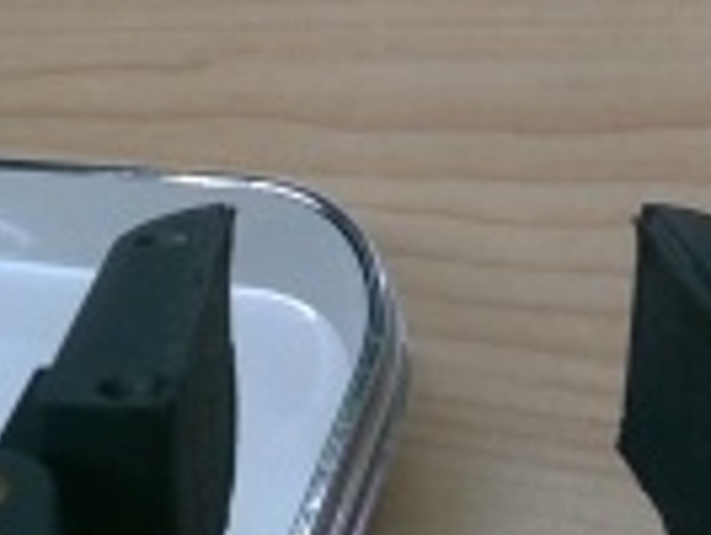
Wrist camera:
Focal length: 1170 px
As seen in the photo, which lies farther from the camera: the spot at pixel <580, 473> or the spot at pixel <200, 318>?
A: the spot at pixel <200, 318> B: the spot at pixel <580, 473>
B

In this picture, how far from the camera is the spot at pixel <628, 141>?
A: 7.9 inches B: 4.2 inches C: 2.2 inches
A

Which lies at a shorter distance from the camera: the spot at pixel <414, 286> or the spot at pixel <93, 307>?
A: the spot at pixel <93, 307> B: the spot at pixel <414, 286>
A

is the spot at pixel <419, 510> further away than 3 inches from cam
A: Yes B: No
A

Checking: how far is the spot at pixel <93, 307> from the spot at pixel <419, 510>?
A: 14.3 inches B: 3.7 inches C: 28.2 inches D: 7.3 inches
B

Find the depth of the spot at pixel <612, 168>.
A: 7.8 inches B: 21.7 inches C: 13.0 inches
A

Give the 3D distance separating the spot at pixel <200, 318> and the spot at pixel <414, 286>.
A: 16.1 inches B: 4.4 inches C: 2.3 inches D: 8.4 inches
B

